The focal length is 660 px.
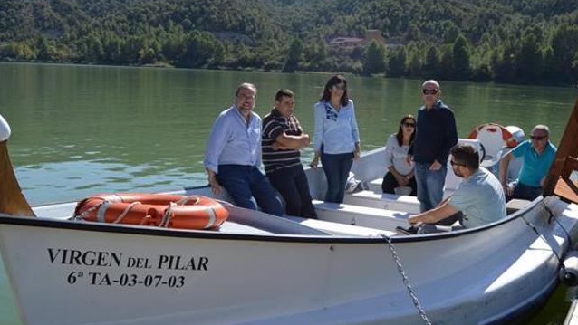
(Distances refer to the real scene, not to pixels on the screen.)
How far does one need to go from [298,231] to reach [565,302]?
12.5 ft

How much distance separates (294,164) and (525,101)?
141ft

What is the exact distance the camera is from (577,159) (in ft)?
21.7

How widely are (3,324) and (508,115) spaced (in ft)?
100

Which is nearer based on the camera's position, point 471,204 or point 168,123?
point 471,204

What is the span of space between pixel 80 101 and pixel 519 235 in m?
28.9

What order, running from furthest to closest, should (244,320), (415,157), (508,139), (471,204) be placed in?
(508,139) > (415,157) > (471,204) > (244,320)

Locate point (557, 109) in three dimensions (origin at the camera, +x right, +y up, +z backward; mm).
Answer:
(15794, 3089, -38103)

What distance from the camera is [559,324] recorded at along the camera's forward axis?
678cm

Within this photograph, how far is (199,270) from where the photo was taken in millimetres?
4340

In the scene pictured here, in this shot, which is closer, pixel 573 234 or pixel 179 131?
pixel 573 234

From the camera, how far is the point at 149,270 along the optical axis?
13.9 ft

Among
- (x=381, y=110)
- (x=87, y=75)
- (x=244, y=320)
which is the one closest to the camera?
(x=244, y=320)

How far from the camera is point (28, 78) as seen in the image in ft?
187

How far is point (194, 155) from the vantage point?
16.7 meters

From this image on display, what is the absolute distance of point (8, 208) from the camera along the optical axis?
391cm

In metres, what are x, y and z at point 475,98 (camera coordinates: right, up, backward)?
(13.94, 4.82, -48.71)

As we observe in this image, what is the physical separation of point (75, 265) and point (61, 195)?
7.80m

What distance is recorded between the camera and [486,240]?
5.55 meters

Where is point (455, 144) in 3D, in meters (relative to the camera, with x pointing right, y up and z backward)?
(1.71, 0.19, -6.69)

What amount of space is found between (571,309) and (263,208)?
276 centimetres

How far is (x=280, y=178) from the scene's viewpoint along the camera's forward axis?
21.1ft
